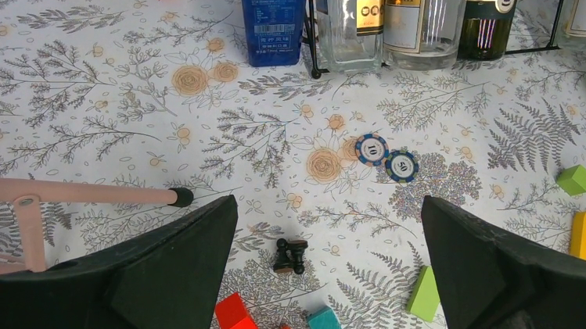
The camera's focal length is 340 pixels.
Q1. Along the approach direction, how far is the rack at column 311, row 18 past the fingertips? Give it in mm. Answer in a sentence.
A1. Moving straight along its axis, the tool tip reaches the level of the rack at column 311, row 18 after 271 millimeters.

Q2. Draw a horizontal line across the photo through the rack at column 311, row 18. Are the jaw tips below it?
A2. Yes.

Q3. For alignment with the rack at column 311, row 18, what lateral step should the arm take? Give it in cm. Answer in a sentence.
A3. Centering the tool tip on the rack at column 311, row 18 calls for a sideways translation of 2.2 centimeters left.

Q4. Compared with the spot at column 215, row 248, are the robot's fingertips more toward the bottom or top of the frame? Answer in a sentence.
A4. The robot's fingertips are nearer the top of the frame than the spot at column 215, row 248.

